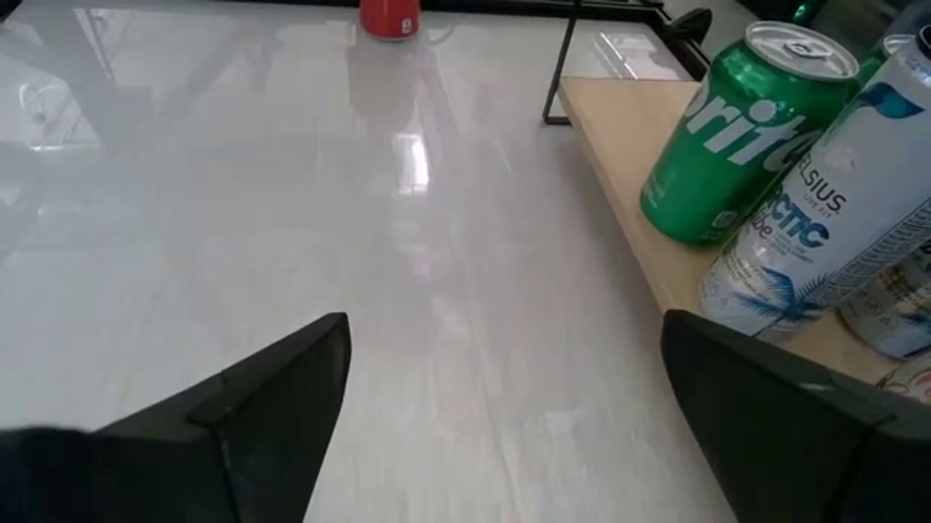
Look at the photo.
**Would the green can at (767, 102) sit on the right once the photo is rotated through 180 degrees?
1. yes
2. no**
2

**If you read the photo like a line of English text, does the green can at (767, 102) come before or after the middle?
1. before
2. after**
2

